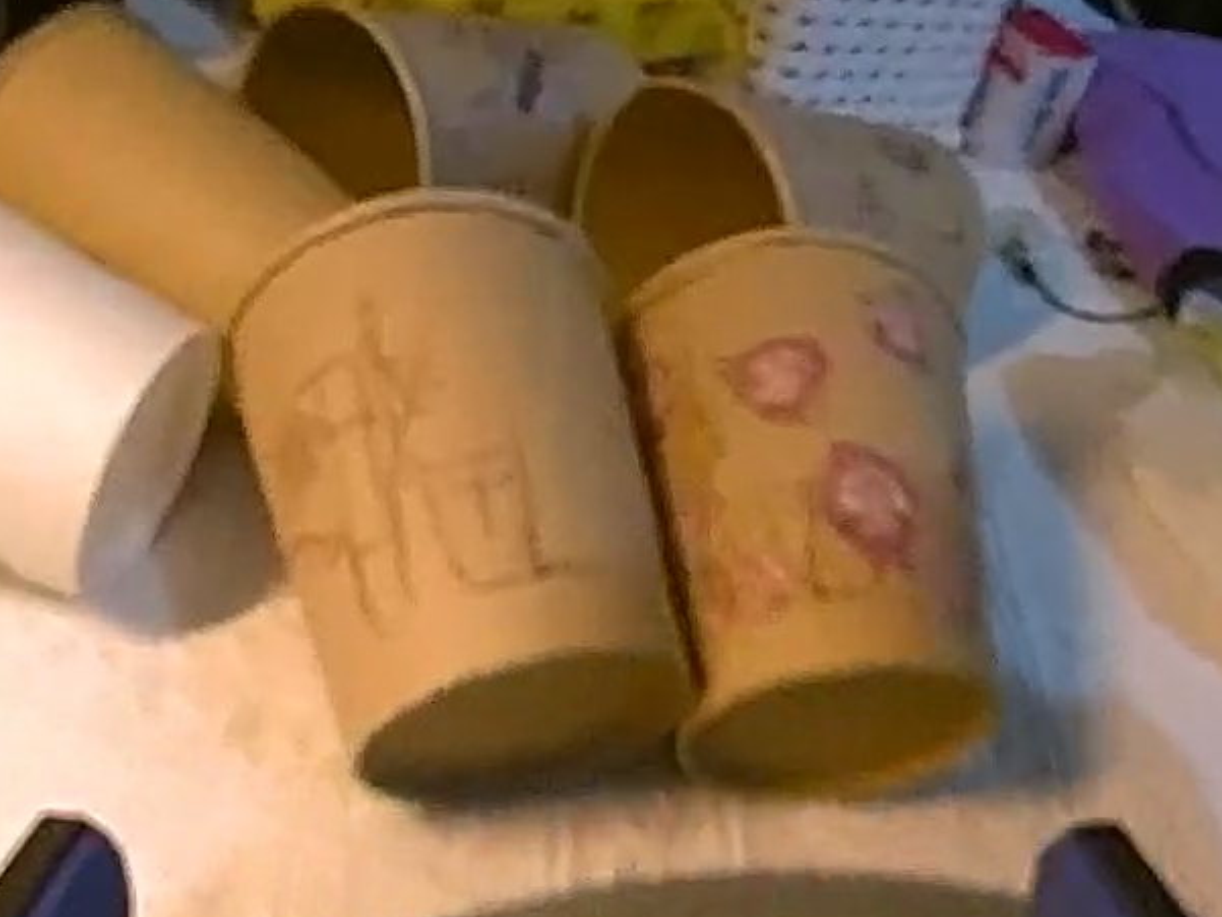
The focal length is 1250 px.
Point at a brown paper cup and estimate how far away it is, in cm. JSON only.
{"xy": [798, 371], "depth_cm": 20.6}
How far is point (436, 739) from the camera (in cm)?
18.2
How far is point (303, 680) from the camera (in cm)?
21.6
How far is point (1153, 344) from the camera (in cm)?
35.3
